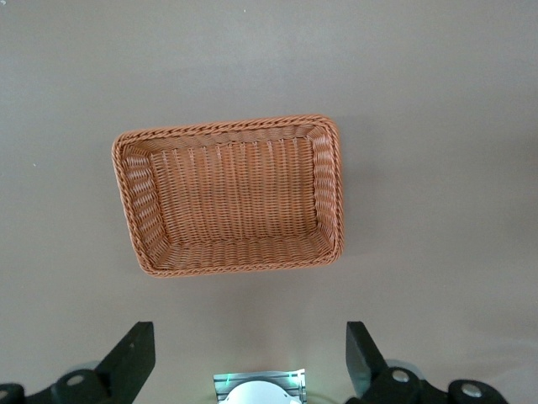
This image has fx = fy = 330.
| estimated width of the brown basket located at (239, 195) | 0.235 m |
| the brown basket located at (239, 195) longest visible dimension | 0.339 m |
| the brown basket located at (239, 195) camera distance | 0.563 m |
